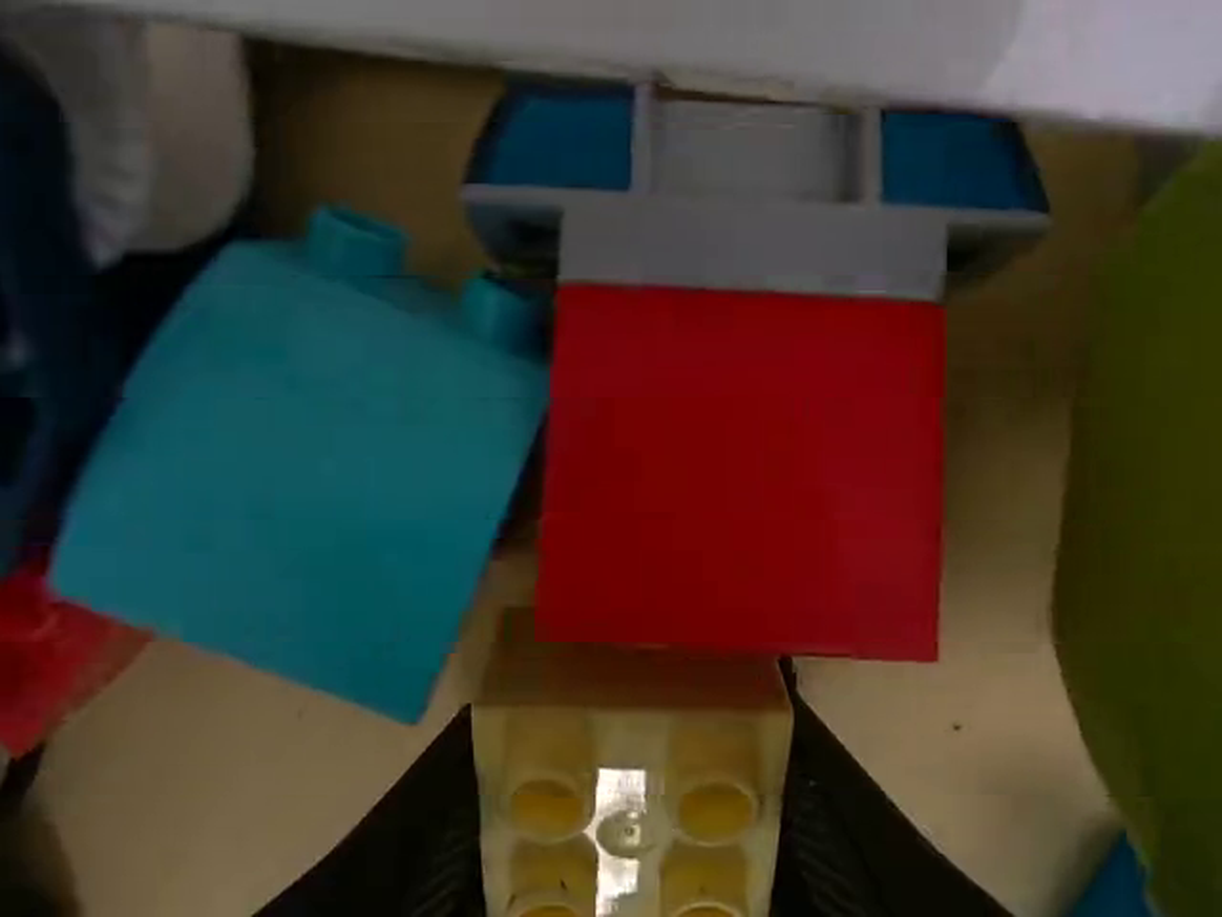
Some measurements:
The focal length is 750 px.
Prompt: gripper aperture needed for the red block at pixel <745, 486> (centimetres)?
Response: 3.2 cm

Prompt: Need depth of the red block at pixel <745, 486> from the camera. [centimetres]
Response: 6.0 cm

